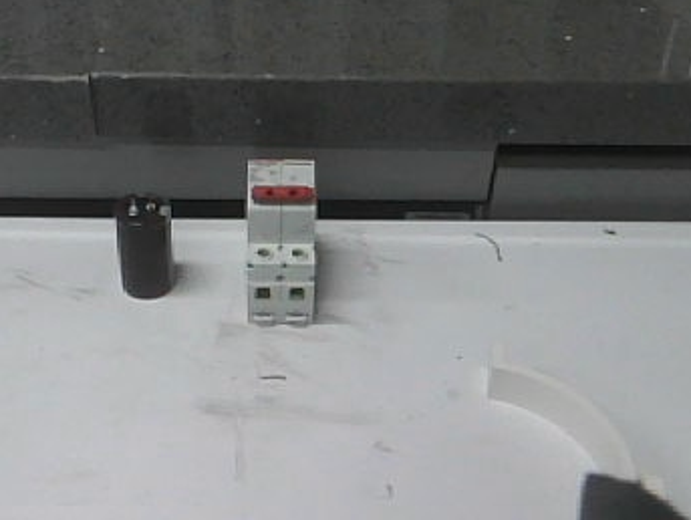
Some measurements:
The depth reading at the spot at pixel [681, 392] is 19.7 inches.
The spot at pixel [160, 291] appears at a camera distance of 20.9 inches.
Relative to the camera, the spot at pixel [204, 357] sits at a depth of 19.7 inches.
